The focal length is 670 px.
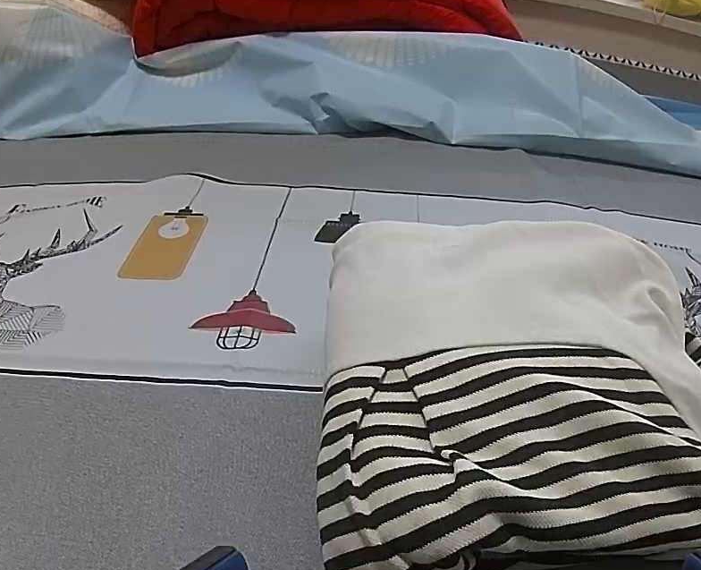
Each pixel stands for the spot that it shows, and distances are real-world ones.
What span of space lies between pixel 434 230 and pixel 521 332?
12.2 centimetres

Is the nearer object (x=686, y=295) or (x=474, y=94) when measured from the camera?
(x=686, y=295)

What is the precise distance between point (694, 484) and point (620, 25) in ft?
4.223

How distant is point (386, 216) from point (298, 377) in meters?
0.259

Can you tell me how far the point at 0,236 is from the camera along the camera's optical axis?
644 mm

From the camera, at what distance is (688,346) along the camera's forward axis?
0.434m

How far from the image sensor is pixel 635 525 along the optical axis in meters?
0.293

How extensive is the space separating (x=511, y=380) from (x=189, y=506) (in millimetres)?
200

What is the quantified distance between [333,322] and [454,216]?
0.303 metres

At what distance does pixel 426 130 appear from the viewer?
86.1cm

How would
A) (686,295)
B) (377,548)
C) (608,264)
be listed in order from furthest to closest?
1. (686,295)
2. (608,264)
3. (377,548)

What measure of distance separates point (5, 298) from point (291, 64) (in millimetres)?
512

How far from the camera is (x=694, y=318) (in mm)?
542

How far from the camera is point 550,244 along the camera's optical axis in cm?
45.7

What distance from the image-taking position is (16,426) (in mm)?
420

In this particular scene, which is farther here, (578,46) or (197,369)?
(578,46)

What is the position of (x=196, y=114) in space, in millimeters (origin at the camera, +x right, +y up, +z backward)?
(-219, 238, -894)

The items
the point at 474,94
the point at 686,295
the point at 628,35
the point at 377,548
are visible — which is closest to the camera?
the point at 377,548

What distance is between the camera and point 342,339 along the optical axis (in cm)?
39.9

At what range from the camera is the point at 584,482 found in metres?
0.304

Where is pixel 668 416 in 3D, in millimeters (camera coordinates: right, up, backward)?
(182, -73, -347)

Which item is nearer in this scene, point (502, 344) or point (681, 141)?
point (502, 344)

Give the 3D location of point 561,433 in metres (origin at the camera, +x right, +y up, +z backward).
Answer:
(0.109, -0.076, -0.325)
